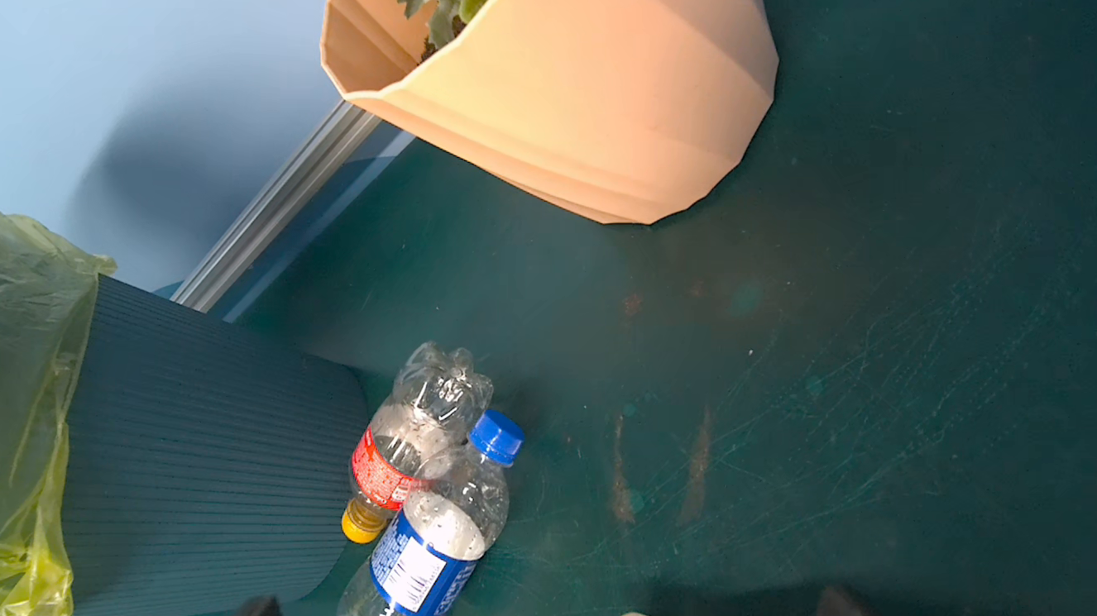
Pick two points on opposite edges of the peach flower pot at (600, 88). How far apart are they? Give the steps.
Physical size ≈ 22.7 cm
Opposite edges: (323, 35), (770, 35)
Size in the image = 770 - 323 = 447 px
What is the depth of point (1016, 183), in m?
0.23
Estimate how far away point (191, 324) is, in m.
0.40
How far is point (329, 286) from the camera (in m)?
0.60
